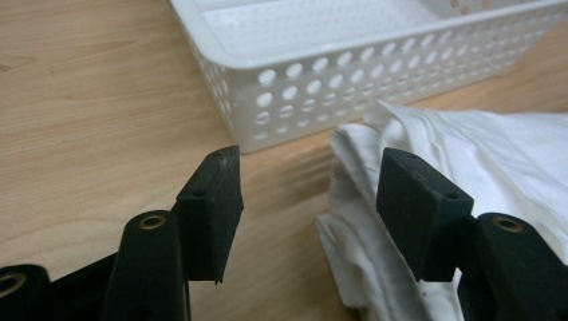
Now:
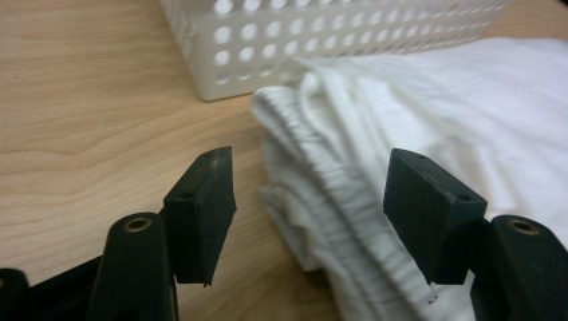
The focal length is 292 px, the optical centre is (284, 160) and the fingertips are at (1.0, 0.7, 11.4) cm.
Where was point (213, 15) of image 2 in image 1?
[257, 86]
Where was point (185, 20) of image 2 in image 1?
[226, 86]
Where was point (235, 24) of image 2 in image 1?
[277, 90]
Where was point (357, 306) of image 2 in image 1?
out of view
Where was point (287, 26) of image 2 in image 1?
[326, 83]
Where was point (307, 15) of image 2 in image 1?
[347, 71]
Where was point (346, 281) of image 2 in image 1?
out of view
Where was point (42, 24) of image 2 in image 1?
[82, 83]
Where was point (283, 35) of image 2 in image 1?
[322, 91]
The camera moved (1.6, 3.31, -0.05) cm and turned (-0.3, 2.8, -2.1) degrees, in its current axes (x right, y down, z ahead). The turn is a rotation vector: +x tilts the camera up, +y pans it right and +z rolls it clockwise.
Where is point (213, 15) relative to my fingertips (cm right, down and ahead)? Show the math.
Match in image 1: (257, 86)
Lens distortion: small
Without the rotation = (257, 86) rotated by (0.3, -2.8, 2.1) degrees = (245, 83)
Parallax in y = 83 - 15 = 68 px
Pixels from centre = 83 - 160 = -77 px
Depth = (focal length * move down - pixels from centre * move ahead) / parallax = (292 * 3.31 - (-77) * (-0.05)) / 68 = (966.52 - 3.85) / 68 = 962.67 / 68 = 14.2 cm
Right of the camera = (x - centre x) * depth / focal length = (213 - 284) * 14.2 / 292 = -3.5 cm
Down from the camera = (y - centre y) * depth / focal length = (15 - 160) * 14.2 / 292 = -7.1 cm
Offset = (right, down, depth) - fingertips = (-3.5, -7.1, 14.2) - (1.0, 0.7, 11.4) = (-4.5, -7.8, 2.8) cm
Between the fingers? no
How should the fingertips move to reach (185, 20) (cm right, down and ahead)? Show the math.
Match in image 1: (226, 86)
Lens distortion: small
Without the rotation = (226, 86) rotated by (0.3, -2.8, 2.1) degrees = (214, 81)
Parallax in y = 81 - 20 = 61 px
Pixels from centre = 81 - 160 = -79 px
Depth = (focal length * move down - pixels from centre * move ahead) / parallax = (292 * 3.31 - (-79) * (-0.05)) / 61 = (966.52 - 3.95) / 61 = 962.57 / 61 = 15.8 cm
Right of the camera = (x - centre x) * depth / focal length = (185 - 284) * 15.8 / 292 = -5.4 cm
Down from the camera = (y - centre y) * depth / focal length = (20 - 160) * 15.8 / 292 = -7.6 cm
Offset = (right, down, depth) - fingertips = (-5.4, -7.6, 15.8) - (1.0, 0.7, 11.4) = (-6.4, -8.3, 4.4) cm
Between the fingers? no
